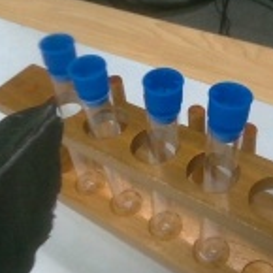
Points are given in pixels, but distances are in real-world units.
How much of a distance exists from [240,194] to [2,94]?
0.144 metres

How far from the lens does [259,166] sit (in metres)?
0.173

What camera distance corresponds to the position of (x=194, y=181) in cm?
18.9

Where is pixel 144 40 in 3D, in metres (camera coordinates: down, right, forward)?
(-0.105, 0.009, 0.442)

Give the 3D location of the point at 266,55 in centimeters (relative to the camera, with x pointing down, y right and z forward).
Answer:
(-8.0, 12.9, 39.1)

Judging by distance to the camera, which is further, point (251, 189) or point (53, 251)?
point (53, 251)

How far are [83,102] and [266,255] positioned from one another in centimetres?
12.7

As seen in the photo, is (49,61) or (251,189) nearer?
(251,189)

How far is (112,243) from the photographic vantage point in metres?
0.258

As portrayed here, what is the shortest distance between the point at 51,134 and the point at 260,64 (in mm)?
334

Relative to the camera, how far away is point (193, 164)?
0.183m

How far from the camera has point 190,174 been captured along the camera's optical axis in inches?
7.25

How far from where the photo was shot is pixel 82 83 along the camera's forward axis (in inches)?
6.75

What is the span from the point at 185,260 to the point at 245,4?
61.88 inches

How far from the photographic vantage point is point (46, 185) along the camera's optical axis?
86 mm

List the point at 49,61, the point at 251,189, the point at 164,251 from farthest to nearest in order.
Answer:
the point at 164,251, the point at 49,61, the point at 251,189

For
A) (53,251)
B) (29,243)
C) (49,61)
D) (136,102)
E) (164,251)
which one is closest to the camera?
(29,243)

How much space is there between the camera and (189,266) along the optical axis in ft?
0.733

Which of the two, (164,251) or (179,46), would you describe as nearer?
(164,251)

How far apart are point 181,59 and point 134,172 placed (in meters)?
0.245

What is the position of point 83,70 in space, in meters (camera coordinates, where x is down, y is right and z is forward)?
(-0.028, -0.022, 0.173)

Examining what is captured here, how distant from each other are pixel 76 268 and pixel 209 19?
4.800 feet

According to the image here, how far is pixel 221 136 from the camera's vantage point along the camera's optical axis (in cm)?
15.5
